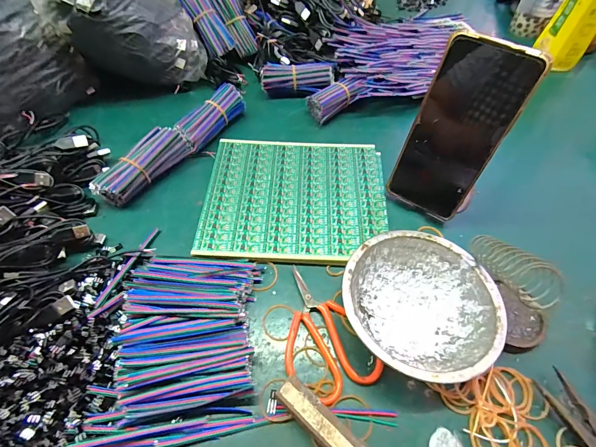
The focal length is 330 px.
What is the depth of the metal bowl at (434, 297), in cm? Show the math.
Edges: (343, 307), (505, 307)
Physical span ~ 13.9 cm
Apparent span = 505 - 343 = 162 px
Depth = focal length * physical span / apparent span = 330 * 13.9 / 162 = 28.3 cm
